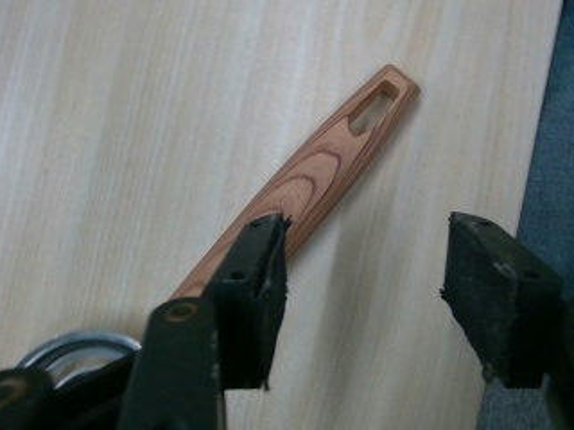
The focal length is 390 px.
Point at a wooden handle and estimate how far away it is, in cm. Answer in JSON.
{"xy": [314, 178], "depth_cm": 13.8}
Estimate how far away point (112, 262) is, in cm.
15.6
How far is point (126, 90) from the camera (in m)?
0.159
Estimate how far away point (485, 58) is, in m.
0.146
